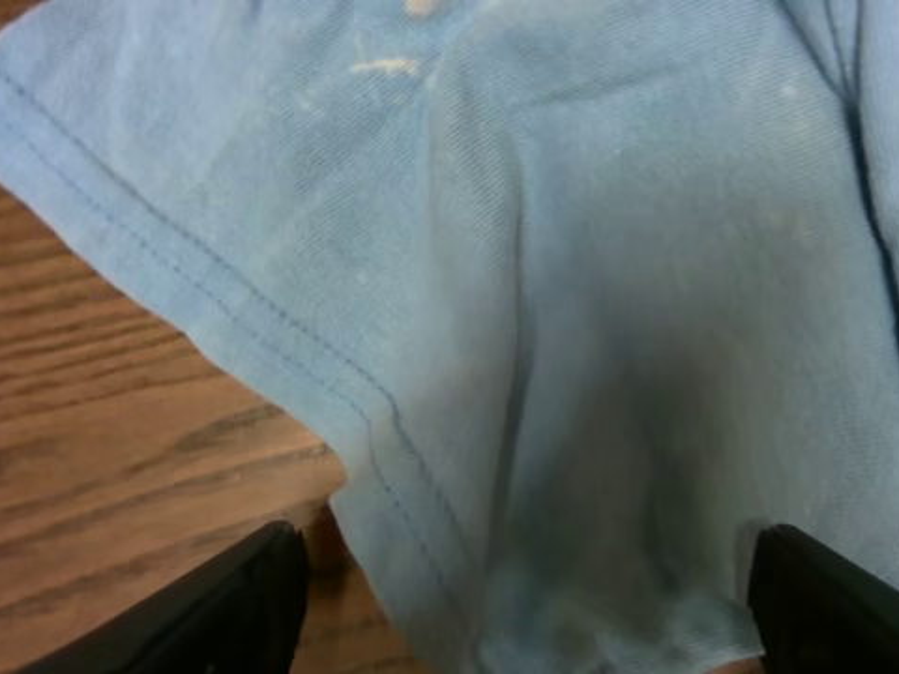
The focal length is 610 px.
1. What is the Euclidean distance from the gripper fingertips to the blue cloth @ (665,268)? A rough figure will do. Reply in plain English.
The blue cloth is located 0.06 m from the end effector's fingertips.
